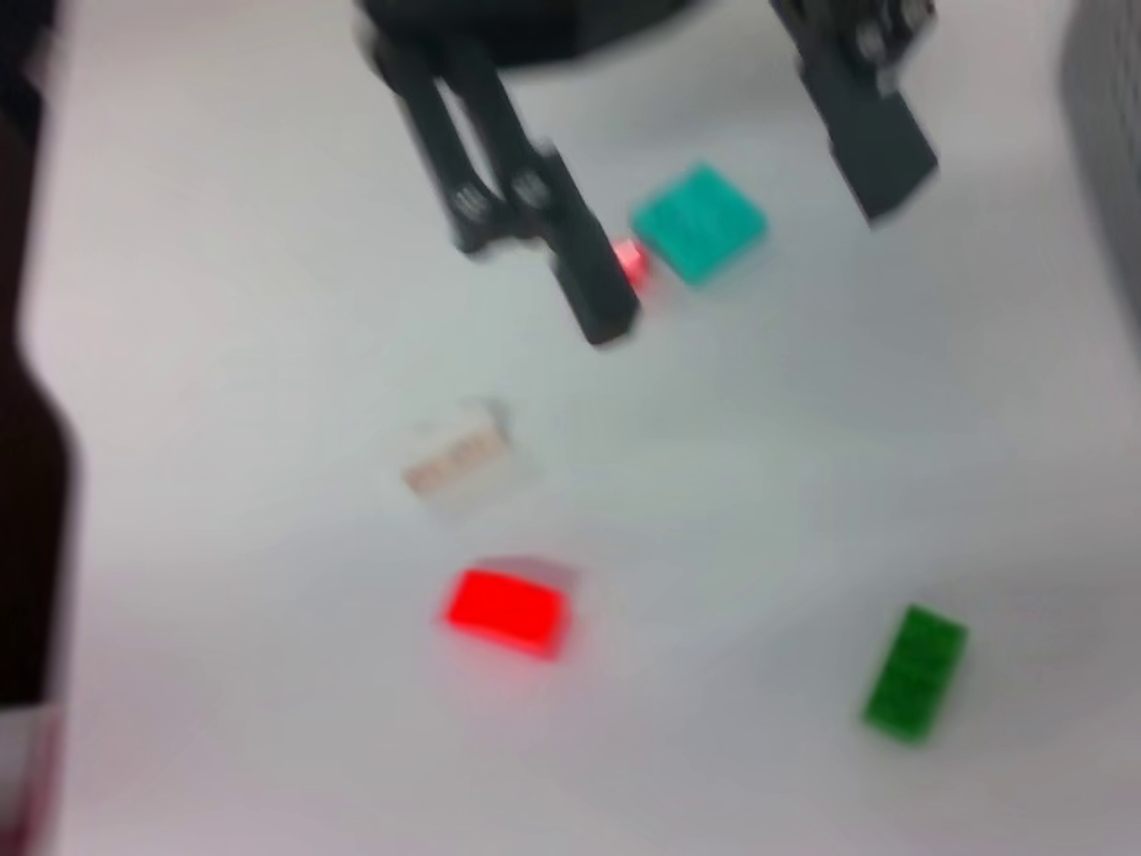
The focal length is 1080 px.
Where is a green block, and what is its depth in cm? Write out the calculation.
Location: (913, 671)
Edge pixels: (890, 737), (940, 613)
Size in the image = sqrt((940 - 890)^2 + (737 - 613)^2) = 134 px
Physical size ≈ 3.5 cm
Depth = focal length * physical size / size in the image = 1080 * 3.5 / 134 = 28.2 cm
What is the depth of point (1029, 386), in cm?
30.9
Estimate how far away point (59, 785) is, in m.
0.291
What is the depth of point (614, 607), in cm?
29.6
